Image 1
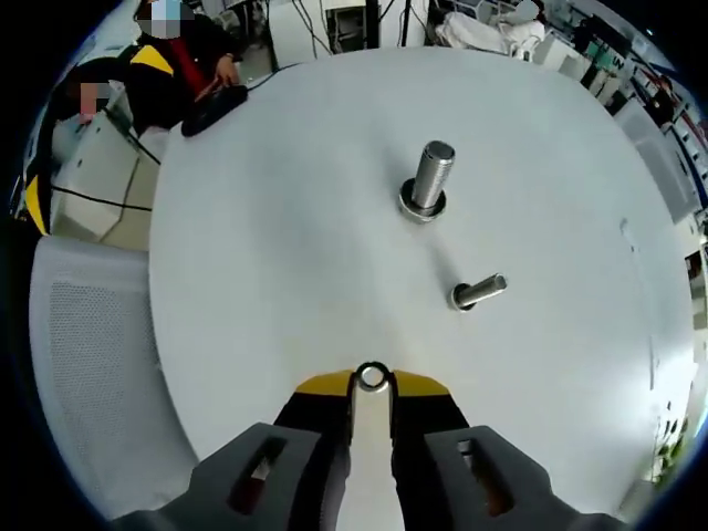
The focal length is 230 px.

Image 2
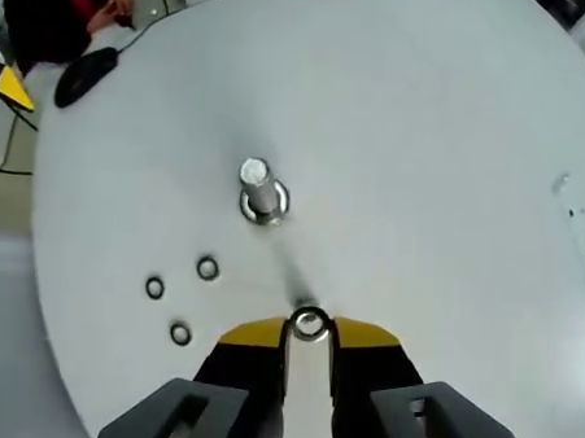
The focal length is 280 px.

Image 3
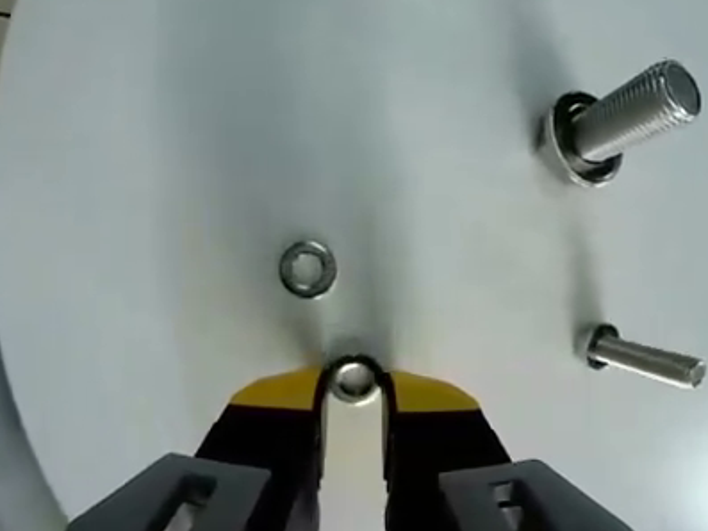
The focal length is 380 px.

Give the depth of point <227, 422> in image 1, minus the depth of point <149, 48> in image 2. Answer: -0.129 m.
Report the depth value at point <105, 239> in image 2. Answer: 0.205 m.
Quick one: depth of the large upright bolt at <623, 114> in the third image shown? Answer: 0.084 m.
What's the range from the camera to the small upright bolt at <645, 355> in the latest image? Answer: 0.098 m.
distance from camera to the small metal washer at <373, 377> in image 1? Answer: 0.128 m.
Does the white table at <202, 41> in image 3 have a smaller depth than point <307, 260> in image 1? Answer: Yes.
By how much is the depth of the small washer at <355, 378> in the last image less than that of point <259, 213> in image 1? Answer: 0.055 m.
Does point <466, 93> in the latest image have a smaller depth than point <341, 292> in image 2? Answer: Yes.
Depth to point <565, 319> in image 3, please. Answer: 0.133 m.
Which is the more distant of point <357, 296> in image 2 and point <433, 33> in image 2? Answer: Point <433, 33> in image 2.
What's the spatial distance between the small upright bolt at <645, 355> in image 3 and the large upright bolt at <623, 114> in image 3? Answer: 0.079 m.
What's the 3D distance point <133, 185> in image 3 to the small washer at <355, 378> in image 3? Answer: 0.109 m.
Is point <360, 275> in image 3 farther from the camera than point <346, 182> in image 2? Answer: No.
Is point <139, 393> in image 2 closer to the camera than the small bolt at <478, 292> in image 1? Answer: No.
